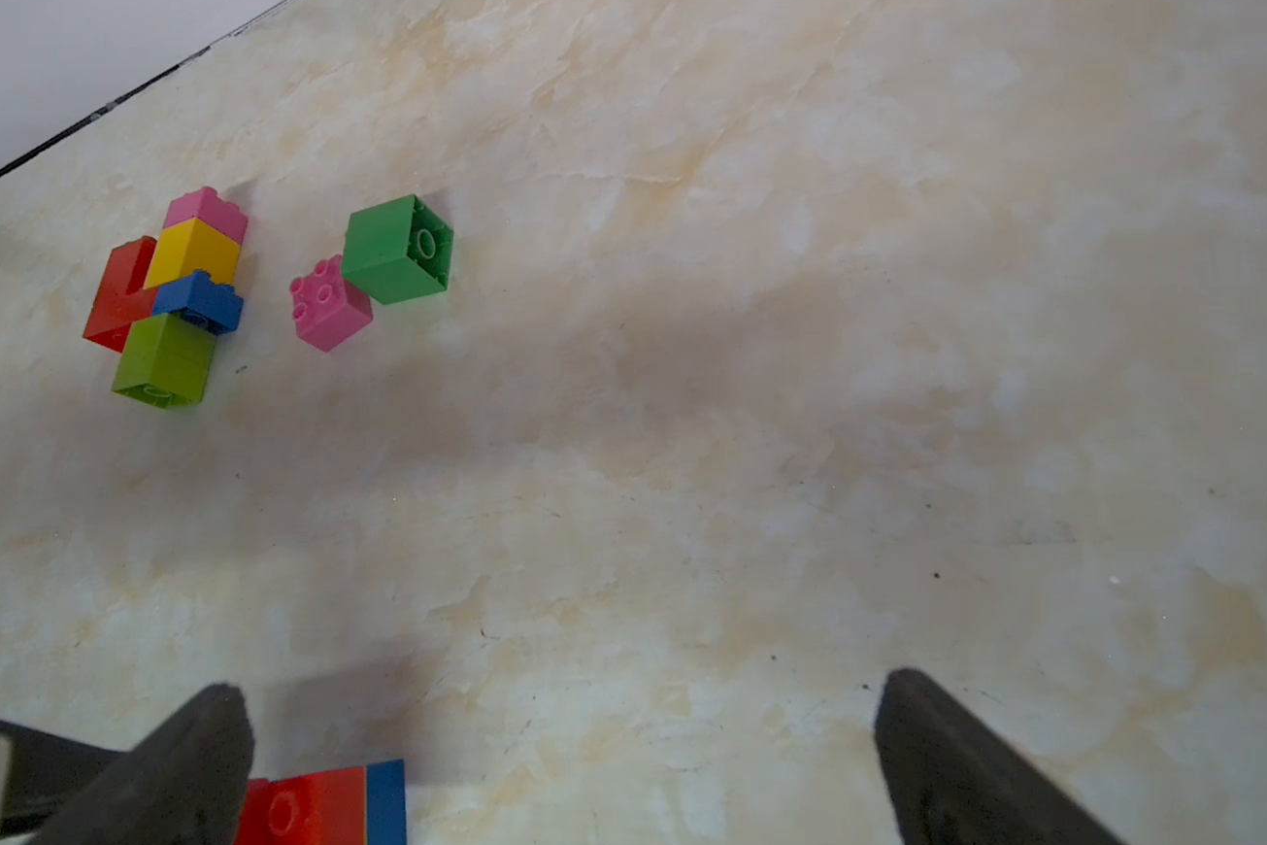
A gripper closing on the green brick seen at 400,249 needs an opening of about 2 in.
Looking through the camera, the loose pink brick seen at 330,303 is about 12 in away.
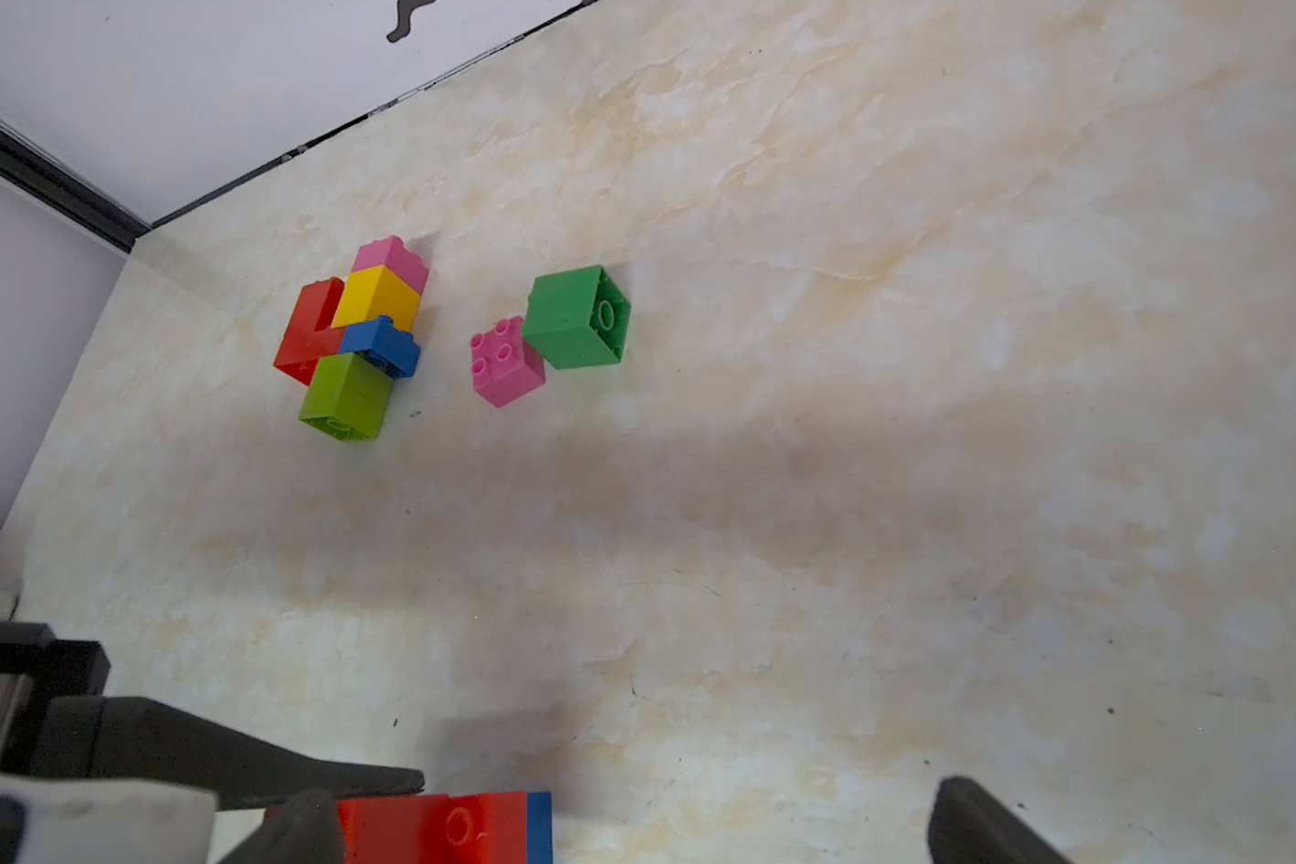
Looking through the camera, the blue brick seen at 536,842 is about 8 in away.
